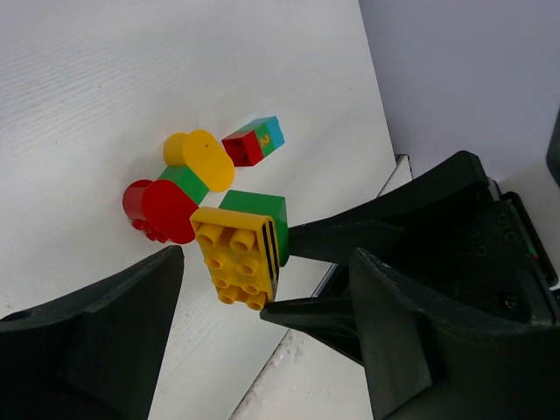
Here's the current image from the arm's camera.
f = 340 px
A puck slides from the green brick @ (181, 175) horizontally toward the right border of the image. Will it go over the image's central vertical line?
Answer:
yes
If only the left half of the picture were kept, would the green brick @ (181, 175) be cropped out?
Answer:
no
